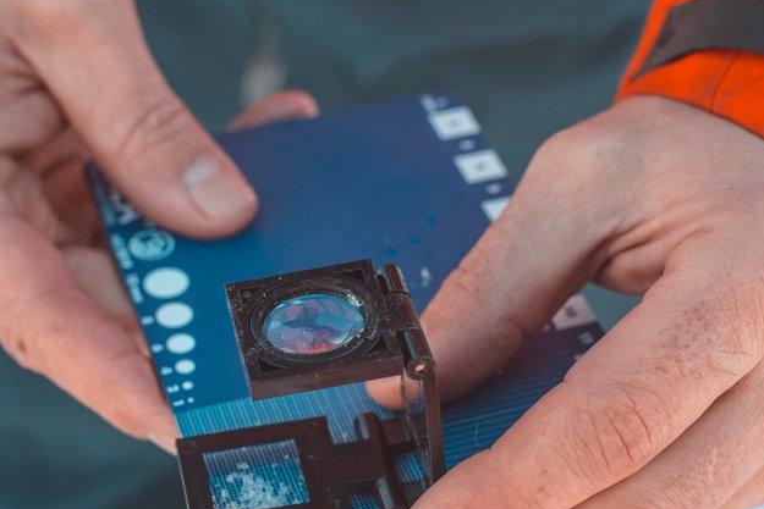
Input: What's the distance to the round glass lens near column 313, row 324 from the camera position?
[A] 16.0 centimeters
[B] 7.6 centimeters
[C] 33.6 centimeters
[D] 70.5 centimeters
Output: C
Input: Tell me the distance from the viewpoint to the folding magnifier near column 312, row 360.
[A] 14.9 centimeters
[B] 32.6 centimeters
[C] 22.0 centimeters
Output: B
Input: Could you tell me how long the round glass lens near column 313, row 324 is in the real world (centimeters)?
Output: 1.9 centimeters
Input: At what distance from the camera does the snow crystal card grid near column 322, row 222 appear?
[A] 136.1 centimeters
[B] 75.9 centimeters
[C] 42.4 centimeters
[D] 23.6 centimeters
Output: C
